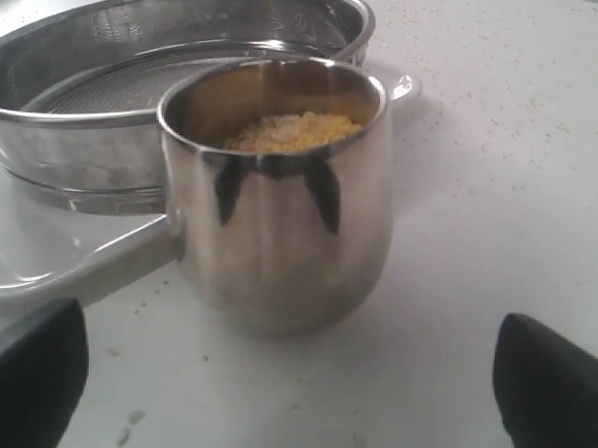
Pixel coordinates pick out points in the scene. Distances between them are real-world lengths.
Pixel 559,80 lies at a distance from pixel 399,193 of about 166 millimeters.
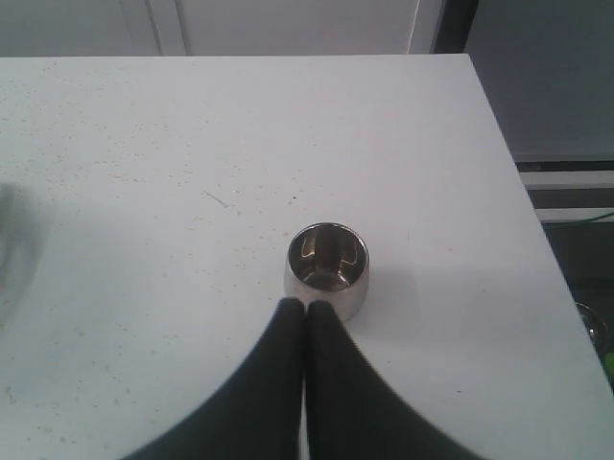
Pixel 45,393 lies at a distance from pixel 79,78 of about 439 millimeters.
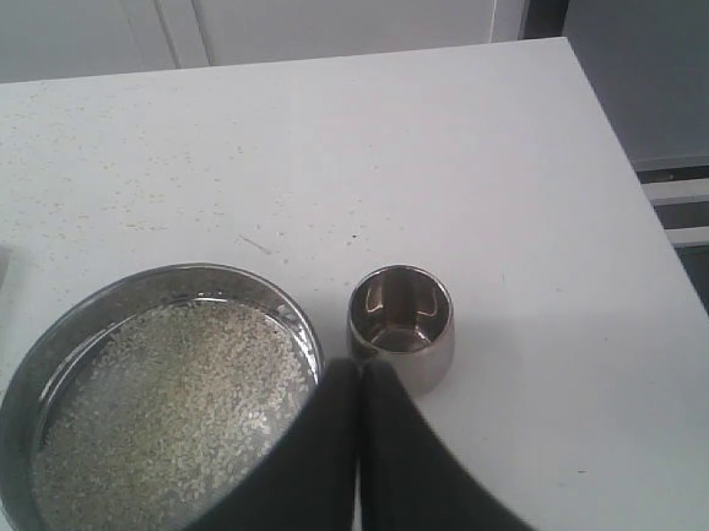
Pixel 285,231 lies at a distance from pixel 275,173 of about 76 millimeters.
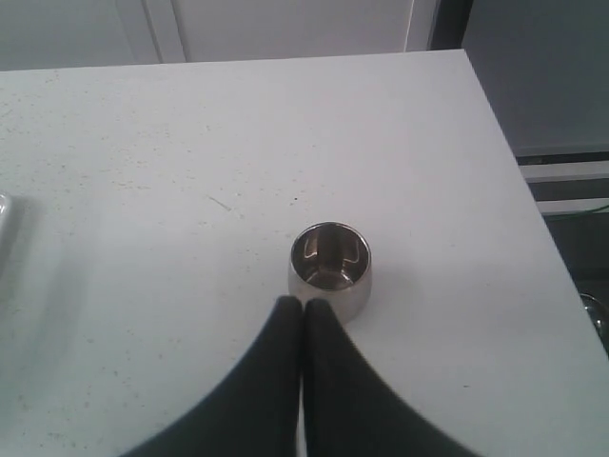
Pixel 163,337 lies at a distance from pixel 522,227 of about 370 millimeters.
